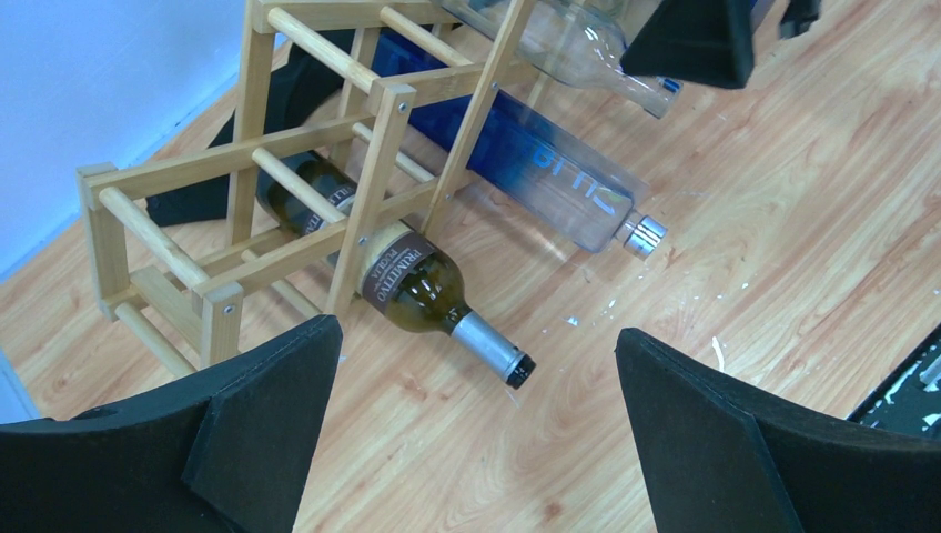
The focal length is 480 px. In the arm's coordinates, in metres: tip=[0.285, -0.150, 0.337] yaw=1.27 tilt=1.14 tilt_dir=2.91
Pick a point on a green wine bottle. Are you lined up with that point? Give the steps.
Green wine bottle: pixel (410, 285)
Going straight down, the gripper lands at: (521, 374)
Error right in the picture ≈ -0.086 m
Error up in the picture ≈ 0.065 m
Picture right, in the arm's axes = (cos(yaw), sin(yaw)) = (cos(1.27), sin(1.27)) = (0.296, 0.955)
Picture up, in the arm's axes = (-sin(yaw), cos(yaw)) = (-0.955, 0.296)
Move = error right · picture right + error up · picture up = -0.086 · (0.296, 0.955) + 0.065 · (-0.955, 0.296) = (-0.088, -0.063) m
Target = tip + move = (0.285, -0.150) + (-0.088, -0.063) = (0.197, -0.213) m
Length of the move = √((-0.088)² + (-0.063)²) = 0.108 m
Lined up (within 0.02 m)? 0.108 ≥ 0.02, so no
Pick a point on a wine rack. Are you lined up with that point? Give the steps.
Wine rack: pixel (194, 293)
Going straight down, the gripper lands at: (521, 374)
Error right in the picture ≈ -0.163 m
Error up in the picture ≈ 0.030 m
Picture right, in the arm's axes = (cos(yaw), sin(yaw)) = (cos(1.27), sin(1.27)) = (0.296, 0.955)
Picture up, in the arm's axes = (-sin(yaw), cos(yaw)) = (-0.955, 0.296)
Move = error right · picture right + error up · picture up = -0.163 · (0.296, 0.955) + 0.030 · (-0.955, 0.296) = (-0.077, -0.147) m
Target = tip + move = (0.285, -0.150) + (-0.077, -0.147) = (0.208, -0.297) m
Length of the move = √((-0.077)² + (-0.147)²) = 0.166 m
Lined up (within 0.02 m)? 0.166 ≥ 0.02, so no
